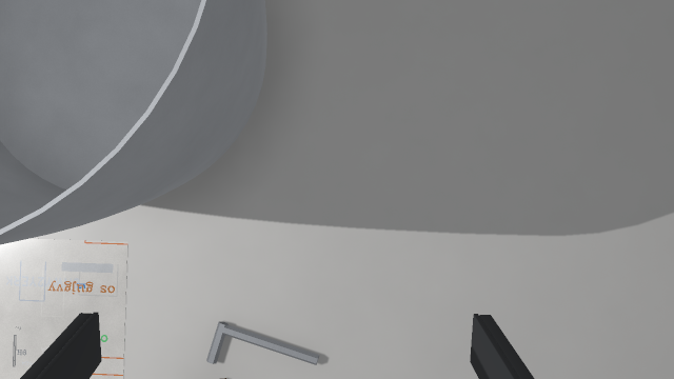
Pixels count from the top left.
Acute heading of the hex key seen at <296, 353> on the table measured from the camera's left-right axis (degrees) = 18
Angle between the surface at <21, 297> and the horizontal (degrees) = 0
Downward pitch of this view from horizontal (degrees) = 87
